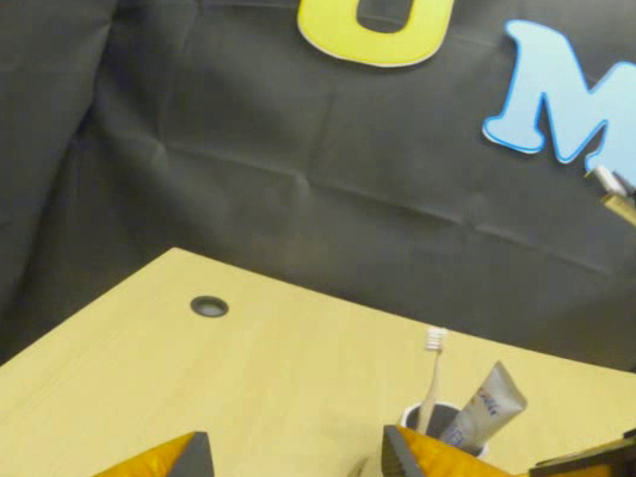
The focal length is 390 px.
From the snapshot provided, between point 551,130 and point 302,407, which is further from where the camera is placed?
point 551,130

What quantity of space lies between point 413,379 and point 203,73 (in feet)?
2.742

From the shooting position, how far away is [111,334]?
1.456ft

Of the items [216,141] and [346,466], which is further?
[216,141]

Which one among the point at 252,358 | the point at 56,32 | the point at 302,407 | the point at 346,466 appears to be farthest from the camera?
the point at 56,32

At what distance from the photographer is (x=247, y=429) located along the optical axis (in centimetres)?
35.8

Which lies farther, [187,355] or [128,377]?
[187,355]

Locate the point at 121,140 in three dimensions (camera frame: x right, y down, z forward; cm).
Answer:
(-51.4, -30.5, 88.7)

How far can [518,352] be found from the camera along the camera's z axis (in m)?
0.672

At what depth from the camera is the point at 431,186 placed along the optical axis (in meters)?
0.738

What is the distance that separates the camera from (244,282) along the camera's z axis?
697 mm

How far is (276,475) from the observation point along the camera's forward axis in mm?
304

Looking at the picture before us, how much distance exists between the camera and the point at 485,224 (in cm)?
72.6

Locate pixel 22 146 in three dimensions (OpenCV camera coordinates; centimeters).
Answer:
(-66.8, -25.8, 65.9)

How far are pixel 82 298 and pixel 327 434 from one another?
99.5cm

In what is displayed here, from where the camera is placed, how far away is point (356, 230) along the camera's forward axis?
79.6cm

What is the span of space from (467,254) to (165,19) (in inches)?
38.25

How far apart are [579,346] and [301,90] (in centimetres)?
90.5

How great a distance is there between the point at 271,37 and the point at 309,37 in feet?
0.277

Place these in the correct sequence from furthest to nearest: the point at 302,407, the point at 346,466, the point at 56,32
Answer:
the point at 56,32 > the point at 302,407 > the point at 346,466

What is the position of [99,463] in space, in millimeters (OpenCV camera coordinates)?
(-202, 233, 253)

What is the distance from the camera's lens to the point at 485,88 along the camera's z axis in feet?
2.187

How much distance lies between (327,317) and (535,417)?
0.404m
